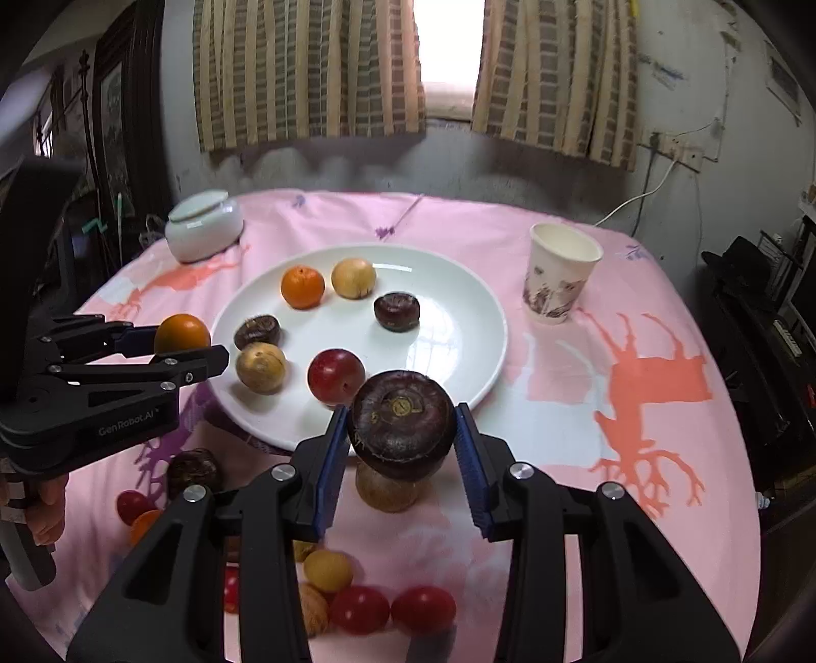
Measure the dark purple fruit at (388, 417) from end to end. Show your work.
Real span: about 3.9 cm
Endpoints: (354, 400), (449, 448)
Span in the image = sqrt((449 - 354)^2 + (448 - 400)^2) = 106 px
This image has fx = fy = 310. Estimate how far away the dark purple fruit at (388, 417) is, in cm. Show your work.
Depth = focal length * real span / span in the image = 310 * 3.9 / 106 = 11.4 cm
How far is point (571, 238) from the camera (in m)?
0.271
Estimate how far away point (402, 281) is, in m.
0.328
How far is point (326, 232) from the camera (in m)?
0.429
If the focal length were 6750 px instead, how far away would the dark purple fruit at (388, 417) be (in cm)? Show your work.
Depth = focal length * real span / span in the image = 6750 * 3.9 / 106 = 248.3 cm
